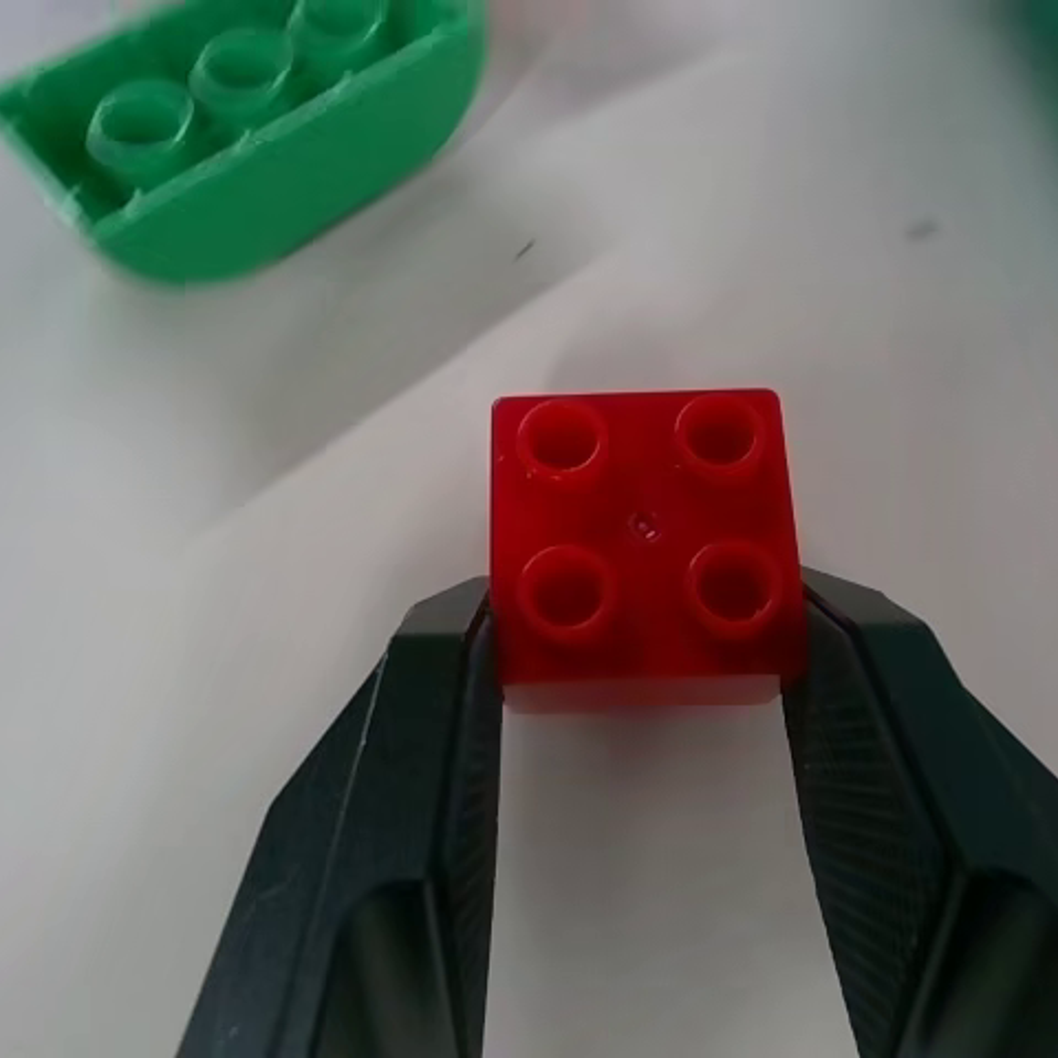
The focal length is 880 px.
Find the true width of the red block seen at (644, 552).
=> 3.0 cm.
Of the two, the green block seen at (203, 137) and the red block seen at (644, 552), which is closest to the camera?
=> The red block.
